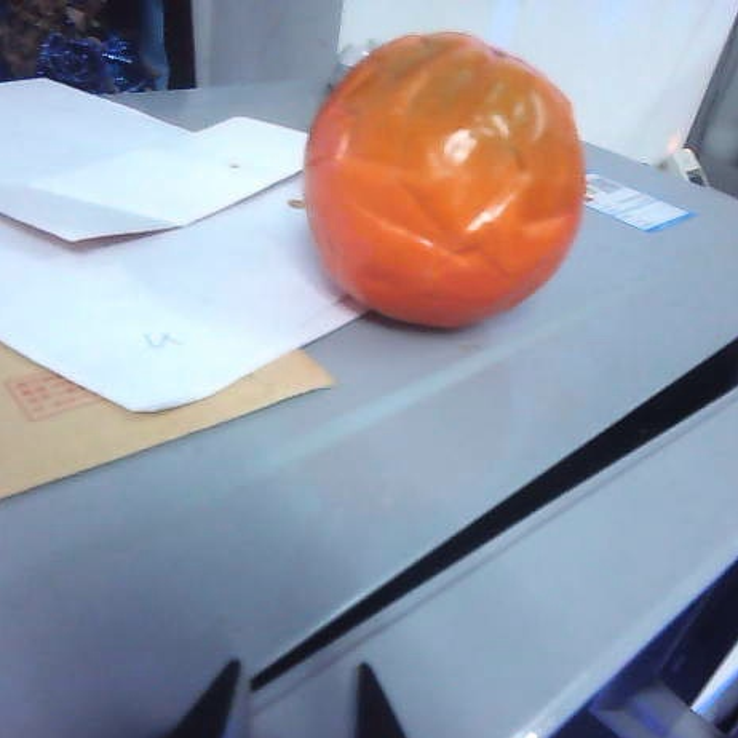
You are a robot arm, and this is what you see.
[request] Jaw opening for the orange? In centimeters, please. Digits only.
[reply] 7.1
